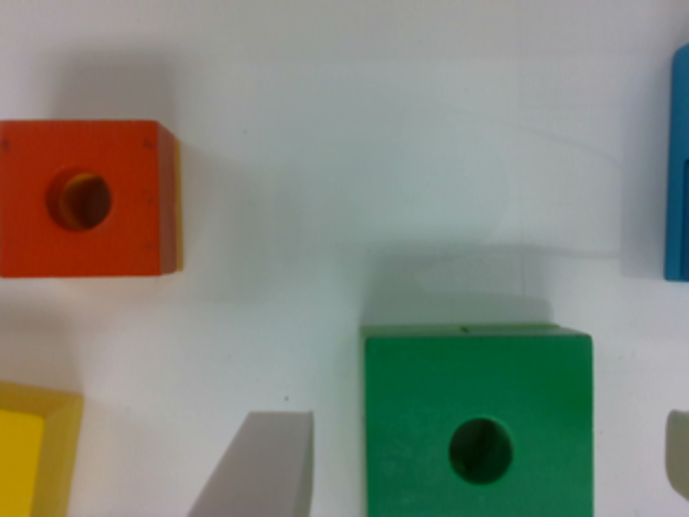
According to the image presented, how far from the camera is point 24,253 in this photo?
0.168 meters

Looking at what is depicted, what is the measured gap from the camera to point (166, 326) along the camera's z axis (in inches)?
7.82

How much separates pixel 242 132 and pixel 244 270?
41mm

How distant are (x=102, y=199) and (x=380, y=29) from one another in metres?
0.096

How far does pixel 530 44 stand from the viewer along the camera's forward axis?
0.202 meters

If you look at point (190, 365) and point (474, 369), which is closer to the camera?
point (474, 369)

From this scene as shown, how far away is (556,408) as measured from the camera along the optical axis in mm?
175

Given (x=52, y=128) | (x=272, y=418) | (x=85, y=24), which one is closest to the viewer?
(x=272, y=418)

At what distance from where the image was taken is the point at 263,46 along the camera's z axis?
0.199 m

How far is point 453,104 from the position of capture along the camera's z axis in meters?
0.201

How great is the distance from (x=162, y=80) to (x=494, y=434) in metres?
0.141

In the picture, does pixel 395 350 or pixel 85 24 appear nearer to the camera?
pixel 395 350

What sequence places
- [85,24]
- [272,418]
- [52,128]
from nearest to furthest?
[272,418], [52,128], [85,24]

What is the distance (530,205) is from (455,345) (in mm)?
56

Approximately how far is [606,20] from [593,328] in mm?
94

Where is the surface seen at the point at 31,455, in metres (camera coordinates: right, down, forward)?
(-0.080, 0.051, 0.170)

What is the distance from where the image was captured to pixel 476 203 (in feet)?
0.663

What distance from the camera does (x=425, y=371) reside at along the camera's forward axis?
17.4 centimetres

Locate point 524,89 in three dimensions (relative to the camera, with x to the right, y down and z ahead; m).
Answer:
(0.054, -0.051, 0.202)

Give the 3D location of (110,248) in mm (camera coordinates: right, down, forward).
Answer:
(-60, -2, 169)

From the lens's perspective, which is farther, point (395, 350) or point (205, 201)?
point (205, 201)

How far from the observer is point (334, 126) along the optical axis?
20.0 cm

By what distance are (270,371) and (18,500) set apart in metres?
0.073
